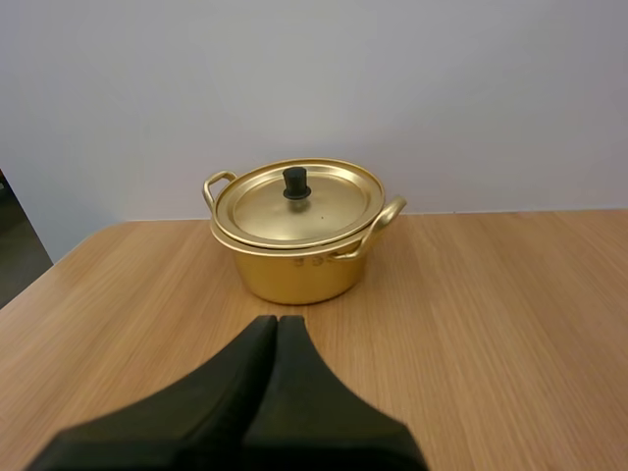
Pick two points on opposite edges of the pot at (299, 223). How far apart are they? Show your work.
Physical size ≈ 14.2 cm
Edge pixels: (224, 244), (396, 216)
Size in the image = √((396 − 224)² + (244 − 216)²) = 174 px
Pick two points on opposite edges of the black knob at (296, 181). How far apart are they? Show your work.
Physical size ≈ 3.1 cm
Edge pixels: (296, 167), (297, 199)
Size in the image = √((297 − 296)² + (199 − 167)²) = 32 px
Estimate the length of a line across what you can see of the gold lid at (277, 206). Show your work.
Physical size ≈ 15.9 cm
Edge pixels: (214, 214), (382, 193)
Size in the image = √((382 − 214)² + (214 − 193)²) = 169 px
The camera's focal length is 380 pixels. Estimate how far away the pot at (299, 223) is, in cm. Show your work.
Distance from the camera = focal length × physical size ÷ size in the image = 380 × 14.2 ÷ 174 = 31.0 cm
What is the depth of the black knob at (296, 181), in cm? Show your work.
Distance from the camera = focal length × physical size ÷ size in the image = 380 × 3.1 ÷ 32 = 36.8 cm
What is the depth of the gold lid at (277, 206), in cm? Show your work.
Distance from the camera = focal length × physical size ÷ size in the image = 380 × 15.9 ÷ 169 = 35.8 cm
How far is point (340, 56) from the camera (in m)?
0.405
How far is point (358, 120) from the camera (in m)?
0.439
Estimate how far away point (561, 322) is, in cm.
31.0
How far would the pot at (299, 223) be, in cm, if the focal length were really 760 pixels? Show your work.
Distance from the camera = focal length × physical size ÷ size in the image = 760 × 14.2 ÷ 174 = 62.0 cm
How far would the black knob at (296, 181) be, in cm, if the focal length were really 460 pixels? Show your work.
Distance from the camera = focal length × physical size ÷ size in the image = 460 × 3.1 ÷ 32 = 44.6 cm
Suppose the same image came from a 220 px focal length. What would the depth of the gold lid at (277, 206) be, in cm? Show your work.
Distance from the camera = focal length × physical size ÷ size in the image = 220 × 15.9 ÷ 169 = 20.7 cm
